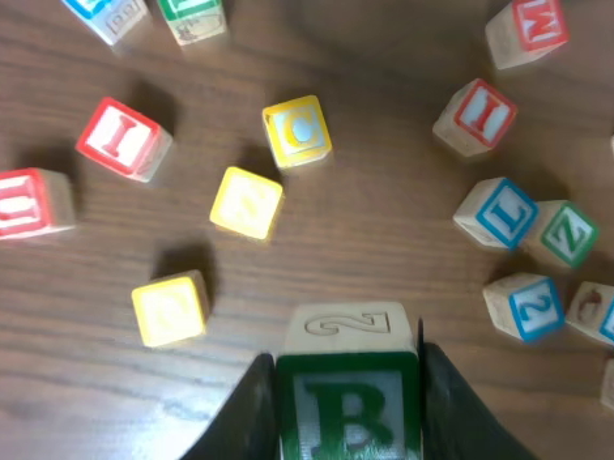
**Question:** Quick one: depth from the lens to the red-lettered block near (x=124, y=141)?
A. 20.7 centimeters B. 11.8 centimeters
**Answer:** A.

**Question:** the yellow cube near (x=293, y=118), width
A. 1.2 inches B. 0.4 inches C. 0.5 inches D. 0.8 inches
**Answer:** A.

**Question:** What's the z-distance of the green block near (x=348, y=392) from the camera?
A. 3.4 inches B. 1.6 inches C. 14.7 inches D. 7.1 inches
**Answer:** A.

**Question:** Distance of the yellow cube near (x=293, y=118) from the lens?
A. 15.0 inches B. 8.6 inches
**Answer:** B.

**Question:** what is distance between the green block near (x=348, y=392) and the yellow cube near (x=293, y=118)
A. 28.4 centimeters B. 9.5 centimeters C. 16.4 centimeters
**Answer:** C.

